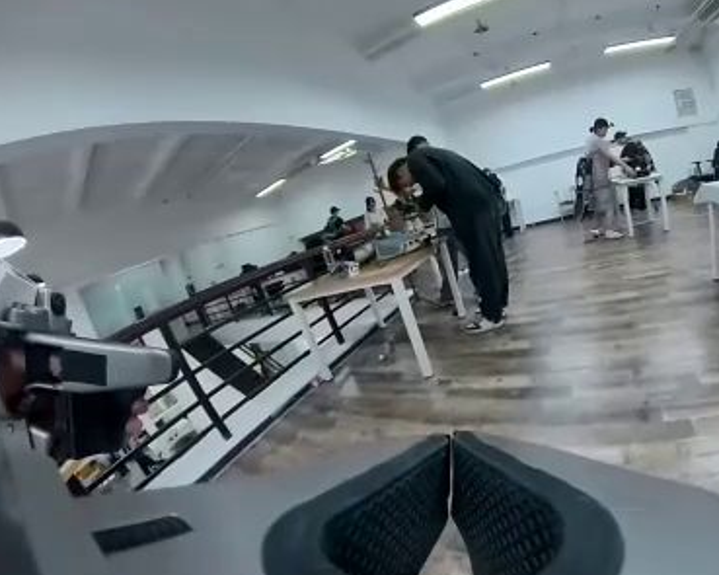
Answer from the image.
Say which is more distant from the camera: the surface at (501, 84) or the surface at (460, 359).
(A) the surface at (501, 84)
(B) the surface at (460, 359)
Answer: (A) the surface at (501, 84)
From this vantage point, how far off is the surface at (679, 71)?
(A) 4.86 meters
(B) 9.06 meters
(C) 2.61 meters
(D) 1.40 meters
Answer: (C) 2.61 meters
Find the depth of the surface at (289, 211).
(A) 6.65 meters
(B) 3.75 meters
Answer: (A) 6.65 meters
In the actual world, the surface at (593, 229) is how far from the surface at (373, 39)?
(A) 2.35 meters
(B) 4.36 meters
Answer: (B) 4.36 meters
What's the range from the camera to the surface at (373, 39)?
(A) 1.61 meters
(B) 3.30 meters
Answer: (B) 3.30 meters
Which lies at a shorter distance from the camera: the surface at (301, 451) or the surface at (593, 229)?
(A) the surface at (301, 451)
(B) the surface at (593, 229)
Answer: (A) the surface at (301, 451)
